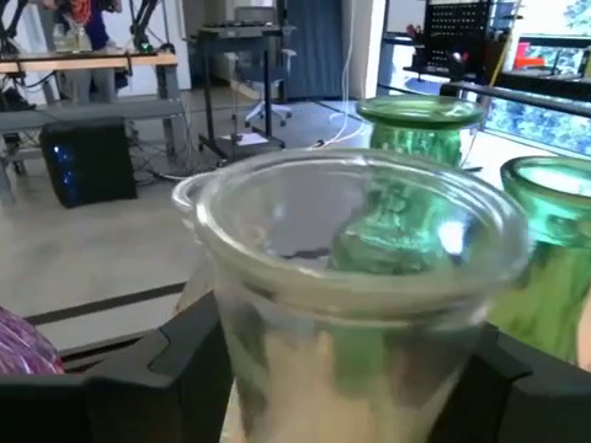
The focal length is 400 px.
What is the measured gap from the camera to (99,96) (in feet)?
9.381

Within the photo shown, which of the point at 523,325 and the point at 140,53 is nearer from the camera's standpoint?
the point at 523,325

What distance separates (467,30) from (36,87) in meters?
2.654

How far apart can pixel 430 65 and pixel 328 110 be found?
7.208 ft

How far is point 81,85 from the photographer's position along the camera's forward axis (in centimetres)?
273.7

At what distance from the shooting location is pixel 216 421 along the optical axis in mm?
78

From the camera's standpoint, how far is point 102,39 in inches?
96.49

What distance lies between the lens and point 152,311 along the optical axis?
1.531 metres

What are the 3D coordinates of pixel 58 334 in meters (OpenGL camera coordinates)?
(-0.875, -0.416, -1.416)

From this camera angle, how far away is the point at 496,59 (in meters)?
1.894

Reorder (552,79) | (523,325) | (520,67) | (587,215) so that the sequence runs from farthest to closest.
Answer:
(520,67)
(552,79)
(523,325)
(587,215)

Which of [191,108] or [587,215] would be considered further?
[191,108]

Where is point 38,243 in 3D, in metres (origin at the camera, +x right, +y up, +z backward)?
(-1.326, -0.112, -1.981)

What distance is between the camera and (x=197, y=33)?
255.5cm

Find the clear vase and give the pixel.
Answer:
(352, 283)

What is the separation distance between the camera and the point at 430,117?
0.149 metres

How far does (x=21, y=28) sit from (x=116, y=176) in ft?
3.542

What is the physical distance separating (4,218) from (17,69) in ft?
2.756
